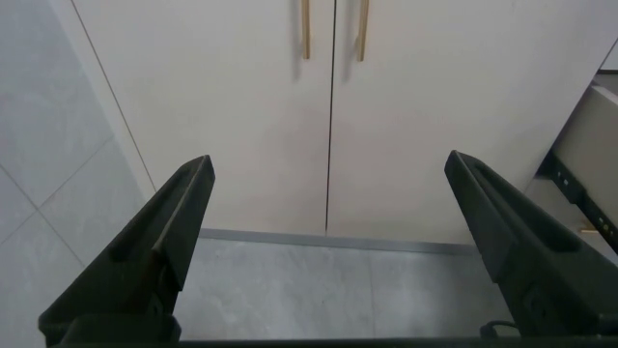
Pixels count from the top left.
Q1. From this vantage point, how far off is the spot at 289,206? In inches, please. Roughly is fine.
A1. It's about 28 in away.

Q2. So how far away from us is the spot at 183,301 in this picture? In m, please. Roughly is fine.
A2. Roughly 0.76 m.

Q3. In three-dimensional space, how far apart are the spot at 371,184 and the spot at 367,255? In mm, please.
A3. About 289 mm, straight-line.

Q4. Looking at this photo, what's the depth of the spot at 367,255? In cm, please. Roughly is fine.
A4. 85 cm.

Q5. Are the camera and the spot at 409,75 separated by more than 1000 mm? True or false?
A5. False.

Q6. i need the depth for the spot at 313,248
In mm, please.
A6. It's roughly 872 mm from the lens.

